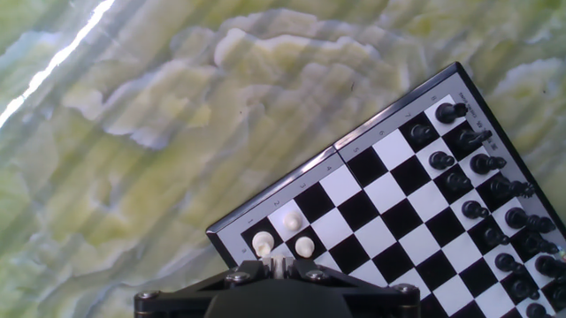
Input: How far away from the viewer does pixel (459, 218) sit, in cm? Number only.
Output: 29.0
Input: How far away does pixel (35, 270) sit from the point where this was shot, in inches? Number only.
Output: 11.5
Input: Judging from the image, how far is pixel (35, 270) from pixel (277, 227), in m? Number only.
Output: 0.179
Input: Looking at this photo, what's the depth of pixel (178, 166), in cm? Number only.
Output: 29.7
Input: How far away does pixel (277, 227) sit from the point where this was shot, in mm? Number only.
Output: 284
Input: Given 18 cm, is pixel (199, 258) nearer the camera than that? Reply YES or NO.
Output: NO
